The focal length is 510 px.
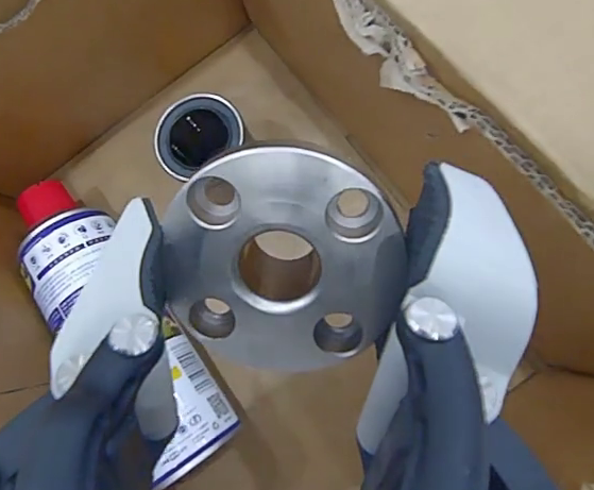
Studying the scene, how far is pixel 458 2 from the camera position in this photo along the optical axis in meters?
0.170

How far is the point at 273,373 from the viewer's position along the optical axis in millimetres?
317

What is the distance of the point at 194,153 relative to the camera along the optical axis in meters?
0.290

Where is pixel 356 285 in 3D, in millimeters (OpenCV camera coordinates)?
(12, 9, 115)

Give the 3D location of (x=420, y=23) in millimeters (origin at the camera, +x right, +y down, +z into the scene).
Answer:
(41, -75, 172)

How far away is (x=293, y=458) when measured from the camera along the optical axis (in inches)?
12.16

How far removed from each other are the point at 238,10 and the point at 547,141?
0.247 m

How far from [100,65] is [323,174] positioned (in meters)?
0.249

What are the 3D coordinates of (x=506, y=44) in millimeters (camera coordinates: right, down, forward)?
(67, -65, 165)

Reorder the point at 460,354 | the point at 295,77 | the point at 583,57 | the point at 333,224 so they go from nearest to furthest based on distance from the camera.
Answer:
the point at 460,354
the point at 333,224
the point at 583,57
the point at 295,77

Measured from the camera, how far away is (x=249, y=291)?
118mm

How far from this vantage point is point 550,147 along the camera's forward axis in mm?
160

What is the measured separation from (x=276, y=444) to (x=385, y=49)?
233 millimetres

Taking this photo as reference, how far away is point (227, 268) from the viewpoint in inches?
4.50

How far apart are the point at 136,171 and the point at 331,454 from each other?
22.4cm

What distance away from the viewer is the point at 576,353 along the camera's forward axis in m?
0.239

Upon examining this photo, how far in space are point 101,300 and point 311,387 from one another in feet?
0.772

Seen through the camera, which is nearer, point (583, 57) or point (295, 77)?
point (583, 57)

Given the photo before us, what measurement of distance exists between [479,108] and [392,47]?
0.039 m

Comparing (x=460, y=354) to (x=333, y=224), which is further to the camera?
(x=333, y=224)

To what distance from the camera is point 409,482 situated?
7.2 cm

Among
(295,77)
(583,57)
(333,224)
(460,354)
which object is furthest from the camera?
(295,77)
